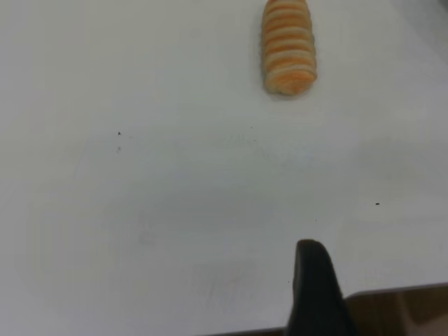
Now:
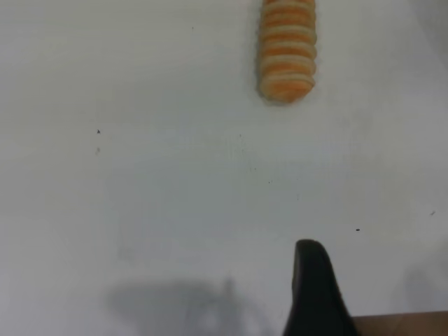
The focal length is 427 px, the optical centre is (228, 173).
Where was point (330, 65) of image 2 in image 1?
[330, 64]
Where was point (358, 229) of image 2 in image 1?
[376, 203]
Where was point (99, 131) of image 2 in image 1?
[119, 132]
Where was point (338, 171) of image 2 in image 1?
[349, 153]
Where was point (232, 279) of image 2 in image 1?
[253, 258]
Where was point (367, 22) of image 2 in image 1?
[360, 28]
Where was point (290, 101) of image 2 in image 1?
[295, 94]
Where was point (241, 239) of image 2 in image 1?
[259, 219]
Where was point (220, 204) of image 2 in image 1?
[235, 188]
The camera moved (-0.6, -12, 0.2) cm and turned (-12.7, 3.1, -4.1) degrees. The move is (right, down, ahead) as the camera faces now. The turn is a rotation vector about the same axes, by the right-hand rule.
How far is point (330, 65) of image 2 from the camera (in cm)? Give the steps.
Match in image 1: (330, 64)
Lens distortion: small
Corrected for the turn = (330, 64) rotated by (12.7, -3.1, 4.1) degrees = (325, -35)
Shift in y = -35 − 65 = -100 px
Pixels from centre = -35 − 173 = -208 px
Depth = (focal length × move down − pixels from centre × move ahead) / shift = (427 × (-12) − (-208) × 0.2) / (-100) = (-5124 − (-41.6)) / (-100) = -5082.4 / (-100) = 50.8 cm
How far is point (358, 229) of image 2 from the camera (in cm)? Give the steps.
Match in image 1: (376, 203)
Lens distortion: small
Corrected for the turn = (376, 203) rotated by (12.7, -3.1, 4.1) degrees = (352, 118)
Shift in y = 118 − 229 = -111 px
Pixels from centre = 118 − 173 = -55 px
Depth = (focal length × move down − pixels from centre × move ahead) / shift = (427 × (-12) − (-55) × 0.2) / (-111) = (-5124 − (-11)) / (-111) = -5113 / (-111) = 46.1 cm
